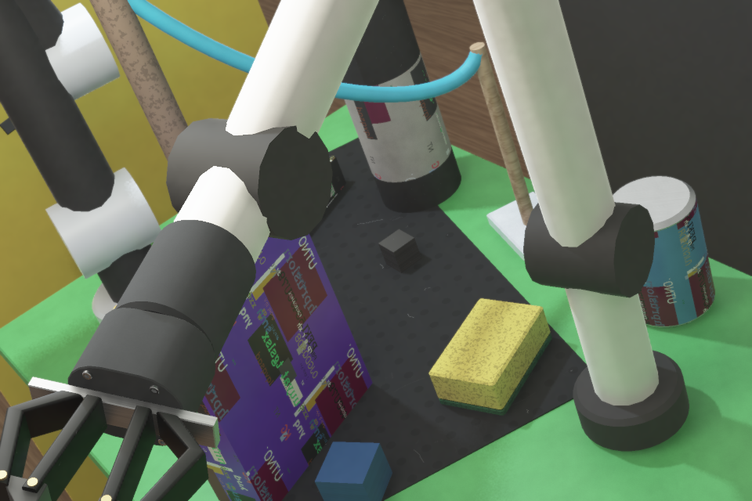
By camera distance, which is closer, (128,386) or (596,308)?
(128,386)

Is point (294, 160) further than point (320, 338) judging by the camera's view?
No

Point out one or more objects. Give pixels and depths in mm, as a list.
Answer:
- block [354,473]: 1003 mm
- can [676,252]: 1027 mm

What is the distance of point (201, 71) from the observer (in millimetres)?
1652

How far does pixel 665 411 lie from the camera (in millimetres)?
960

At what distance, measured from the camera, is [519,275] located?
1197 millimetres

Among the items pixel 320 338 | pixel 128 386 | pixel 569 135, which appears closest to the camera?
pixel 128 386

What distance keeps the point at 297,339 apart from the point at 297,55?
38.3 centimetres

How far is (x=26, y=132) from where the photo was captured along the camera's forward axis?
3.954 feet

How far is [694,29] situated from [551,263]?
664 mm

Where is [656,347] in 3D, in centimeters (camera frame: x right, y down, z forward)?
(23.3, 8.0, 106.4)

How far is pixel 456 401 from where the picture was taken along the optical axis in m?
1.072

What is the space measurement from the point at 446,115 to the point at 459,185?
1.480m

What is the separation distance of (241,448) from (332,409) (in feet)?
0.371

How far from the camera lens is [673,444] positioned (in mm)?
974

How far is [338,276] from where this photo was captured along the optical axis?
128.3cm

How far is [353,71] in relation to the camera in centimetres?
124.0

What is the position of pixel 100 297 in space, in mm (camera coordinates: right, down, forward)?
(-285, 48, 1324)
